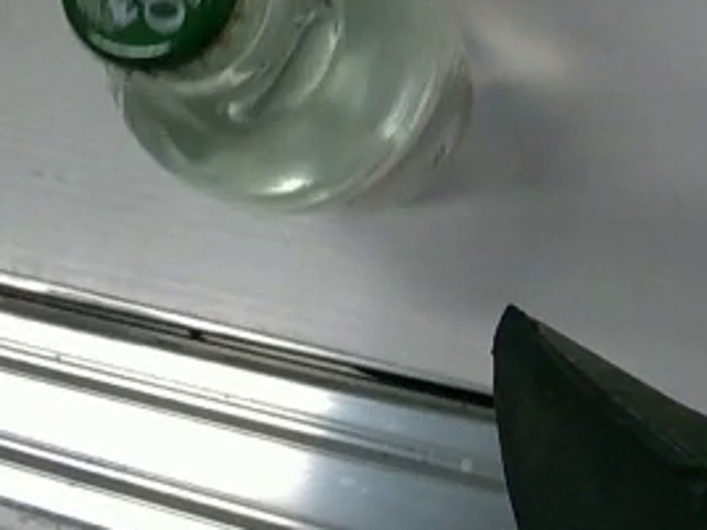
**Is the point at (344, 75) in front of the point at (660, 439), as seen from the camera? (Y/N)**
N

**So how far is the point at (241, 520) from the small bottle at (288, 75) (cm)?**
18.8 centimeters

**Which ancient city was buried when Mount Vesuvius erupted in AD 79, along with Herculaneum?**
Pompeii

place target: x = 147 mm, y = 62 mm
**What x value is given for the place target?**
147 mm

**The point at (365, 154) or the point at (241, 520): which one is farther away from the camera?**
The point at (241, 520)

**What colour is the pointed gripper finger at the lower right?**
Very dark, nearly black

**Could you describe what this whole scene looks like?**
A clear bottle with a green cap stands on a smooth grey surface, seen from above and partly cut off at the top. Shiny ridged metal rails run diagonally across the lower left. A dark, pointed gripper finger reaches in from the lower right.

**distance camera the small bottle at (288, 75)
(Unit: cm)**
15.9 centimeters

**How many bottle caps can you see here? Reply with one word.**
One

